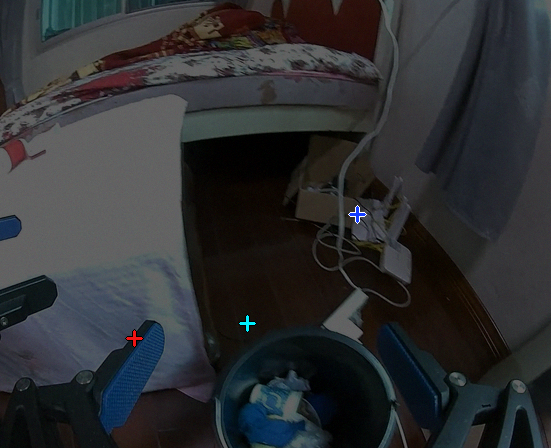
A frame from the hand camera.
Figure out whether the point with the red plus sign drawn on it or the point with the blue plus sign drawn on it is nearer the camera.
point with the red plus sign drawn on it
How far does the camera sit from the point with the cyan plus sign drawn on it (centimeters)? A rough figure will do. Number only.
59
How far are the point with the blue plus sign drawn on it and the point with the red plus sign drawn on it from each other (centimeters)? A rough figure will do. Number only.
87
